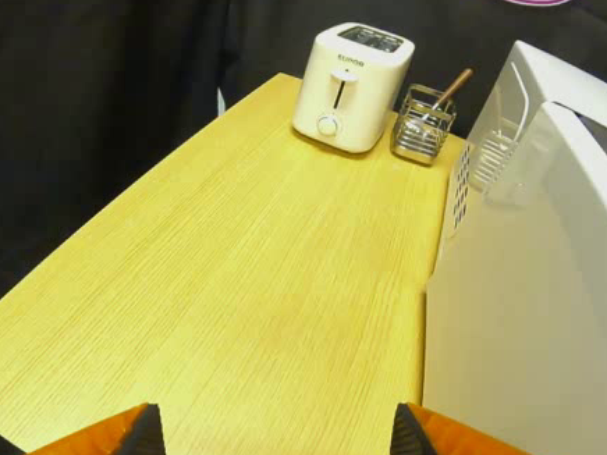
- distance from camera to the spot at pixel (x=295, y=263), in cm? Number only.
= 43.9
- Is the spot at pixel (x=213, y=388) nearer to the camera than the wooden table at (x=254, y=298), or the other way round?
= spot at pixel (x=213, y=388)
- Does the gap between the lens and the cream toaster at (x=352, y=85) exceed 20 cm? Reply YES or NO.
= YES
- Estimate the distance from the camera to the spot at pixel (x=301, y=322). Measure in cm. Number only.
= 38.2
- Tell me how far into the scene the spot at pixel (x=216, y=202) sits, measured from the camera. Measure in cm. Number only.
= 48.0
